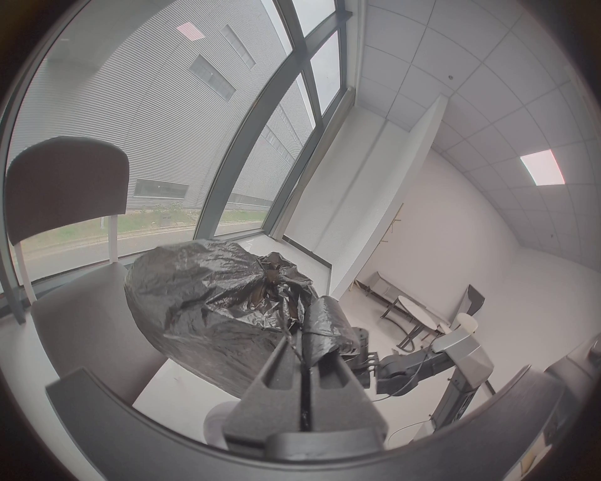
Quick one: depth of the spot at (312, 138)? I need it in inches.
92.6 in
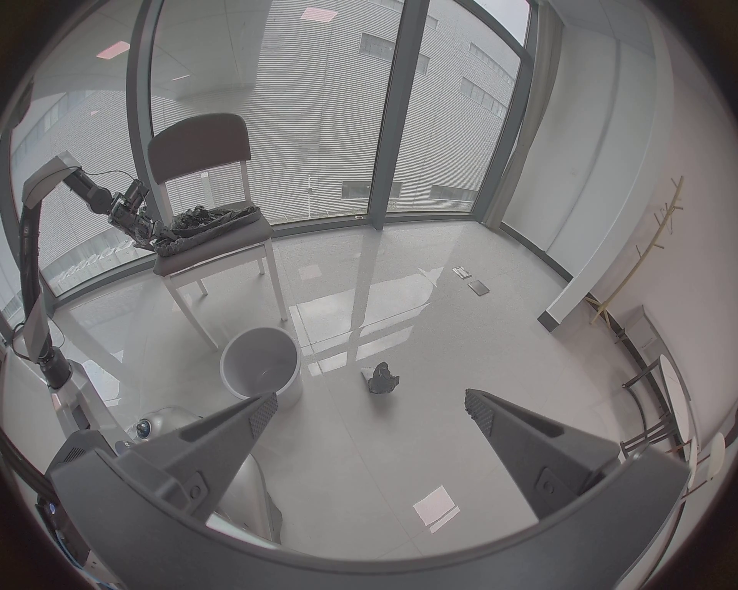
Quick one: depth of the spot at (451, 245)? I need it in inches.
63.8 in
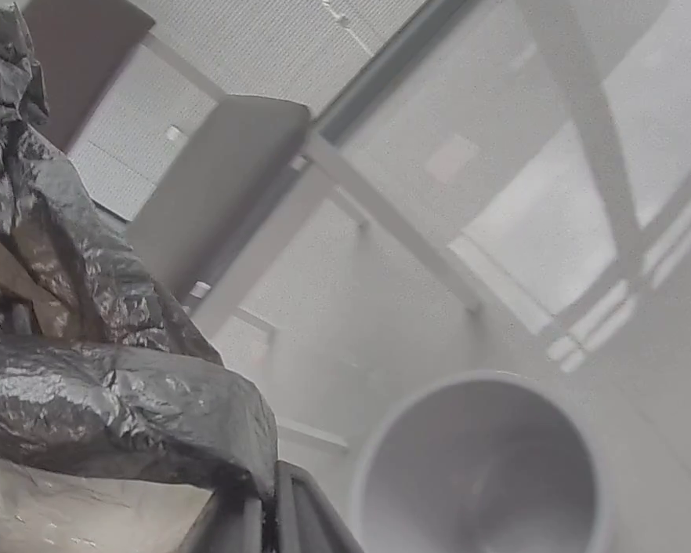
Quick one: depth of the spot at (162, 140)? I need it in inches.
40.6 in
